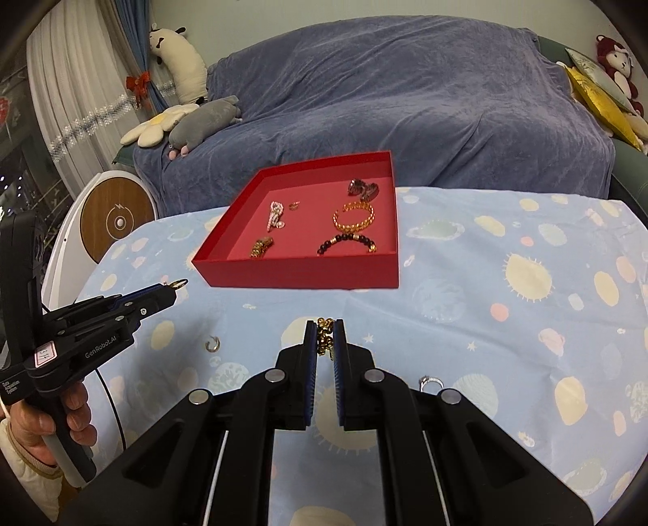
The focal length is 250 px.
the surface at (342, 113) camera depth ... 78 centimeters
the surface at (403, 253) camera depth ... 27 centimeters
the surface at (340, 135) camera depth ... 75 centimeters
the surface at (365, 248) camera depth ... 29 centimeters
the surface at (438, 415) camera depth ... 6 centimeters
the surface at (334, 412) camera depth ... 17 centimeters
